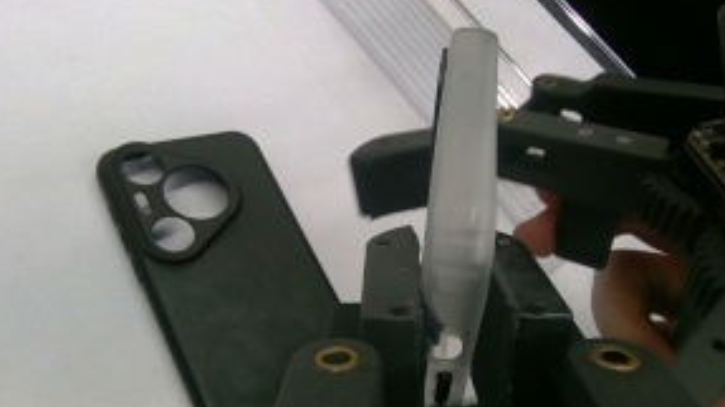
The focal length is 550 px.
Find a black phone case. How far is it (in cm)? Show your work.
Position in the image: (241, 294)
Edges: (152, 302), (305, 236)
Size in pixels = √((305 − 152)² + (302 − 236)²) = 167 px
True size ≈ 7.5 cm
Depth = focal length × true size ÷ size in pixels = 550 × 7.5 ÷ 167 = 24.7 cm
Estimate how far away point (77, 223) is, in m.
0.23
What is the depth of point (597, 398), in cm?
6.2
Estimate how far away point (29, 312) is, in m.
0.21
